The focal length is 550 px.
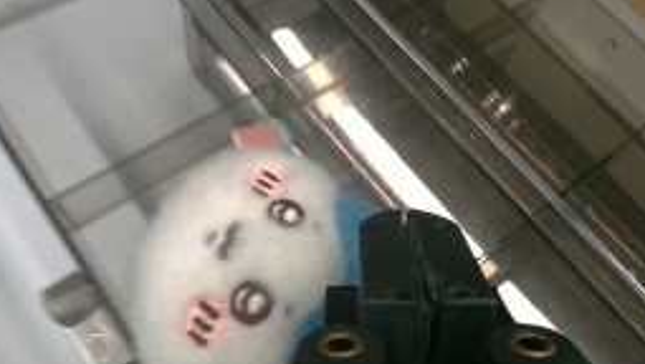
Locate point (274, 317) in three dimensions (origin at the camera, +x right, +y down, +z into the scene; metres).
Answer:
(-0.008, 0.023, 0.093)

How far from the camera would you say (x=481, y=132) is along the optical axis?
0.135m

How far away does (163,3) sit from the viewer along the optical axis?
0.922 ft

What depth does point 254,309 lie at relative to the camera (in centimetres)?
9.4

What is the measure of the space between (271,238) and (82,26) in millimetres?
214

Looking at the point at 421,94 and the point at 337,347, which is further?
the point at 421,94

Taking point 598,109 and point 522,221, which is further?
point 598,109

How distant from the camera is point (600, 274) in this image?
4.69 inches

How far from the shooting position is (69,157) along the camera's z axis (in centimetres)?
23.3

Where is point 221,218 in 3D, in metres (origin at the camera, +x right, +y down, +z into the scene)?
(-0.018, 0.007, 0.100)

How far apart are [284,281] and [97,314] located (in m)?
0.054

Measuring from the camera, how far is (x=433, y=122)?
13.8 centimetres

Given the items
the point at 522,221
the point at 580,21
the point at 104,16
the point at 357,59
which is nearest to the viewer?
the point at 522,221

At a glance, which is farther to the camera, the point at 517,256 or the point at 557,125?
the point at 557,125

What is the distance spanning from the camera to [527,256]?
133 millimetres

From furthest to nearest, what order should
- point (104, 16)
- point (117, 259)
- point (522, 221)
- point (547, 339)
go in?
point (104, 16), point (117, 259), point (522, 221), point (547, 339)

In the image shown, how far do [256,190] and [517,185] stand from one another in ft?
0.209

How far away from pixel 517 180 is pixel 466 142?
1.5 cm

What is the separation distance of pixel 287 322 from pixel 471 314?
3.3 centimetres

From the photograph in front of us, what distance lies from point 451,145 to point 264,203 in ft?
0.184

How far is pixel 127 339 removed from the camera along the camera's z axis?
0.397ft

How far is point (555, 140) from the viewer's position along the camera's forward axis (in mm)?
250

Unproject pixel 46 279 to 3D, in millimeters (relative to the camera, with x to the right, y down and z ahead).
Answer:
(-101, 36, 207)
